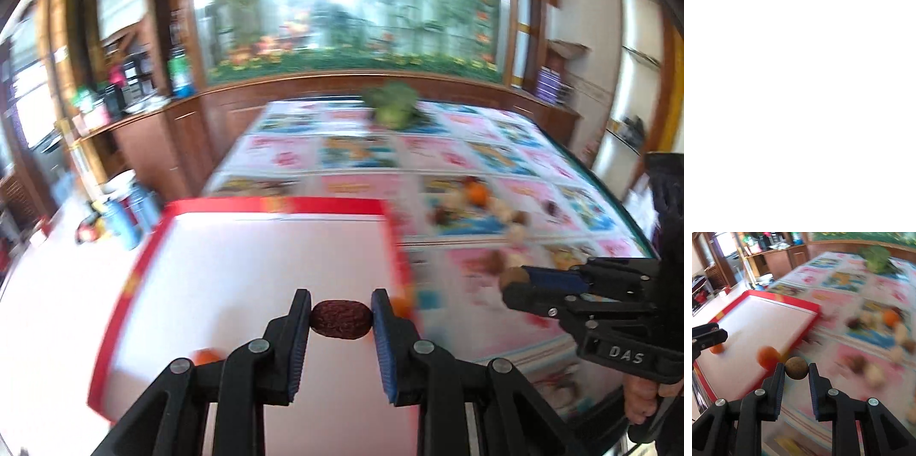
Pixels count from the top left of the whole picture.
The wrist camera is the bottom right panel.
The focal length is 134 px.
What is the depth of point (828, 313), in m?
0.275
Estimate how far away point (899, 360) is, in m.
0.139
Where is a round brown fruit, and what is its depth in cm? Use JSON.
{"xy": [796, 367], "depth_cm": 11.5}
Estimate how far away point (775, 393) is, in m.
0.077
